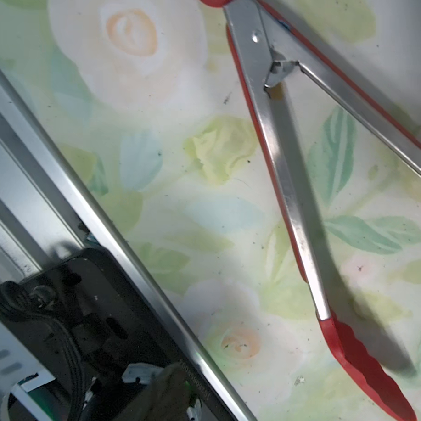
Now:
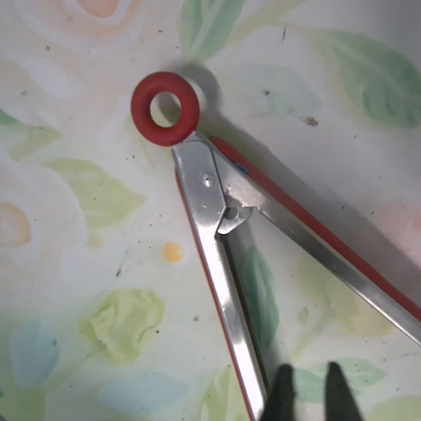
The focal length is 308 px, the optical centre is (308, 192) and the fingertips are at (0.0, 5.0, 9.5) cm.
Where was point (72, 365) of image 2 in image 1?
[170, 177]
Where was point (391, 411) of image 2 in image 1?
out of view
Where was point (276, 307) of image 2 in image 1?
[352, 160]
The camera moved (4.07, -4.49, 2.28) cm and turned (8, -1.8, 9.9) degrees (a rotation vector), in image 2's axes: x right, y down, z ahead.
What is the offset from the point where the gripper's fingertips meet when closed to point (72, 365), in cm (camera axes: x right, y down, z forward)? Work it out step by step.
Match in image 1: (170, 177)
Lens distortion: small, but non-square pixels can throw off triangulation
Depth ≈ 13.6 cm
Right of the camera ≈ -10.4 cm
Down from the camera ≈ 7.1 cm
Offset = (right, down, depth) − fingertips = (-10.4, 7.1, 13.6) − (0.0, 5.0, 9.5) = (-10.4, 2.1, 4.1) cm
Between the fingers? no
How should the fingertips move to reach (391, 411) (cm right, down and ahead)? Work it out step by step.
Match in image 1: out of view, so can't triangulate
Depth ≈ 14.8 cm
Right of the camera ≈ 4.0 cm
Down from the camera ≈ 9.8 cm
Offset = (right, down, depth) − fingertips = (4.0, 9.8, 14.8) − (0.0, 5.0, 9.5) = (4.0, 4.8, 5.3) cm
Between the fingers? no
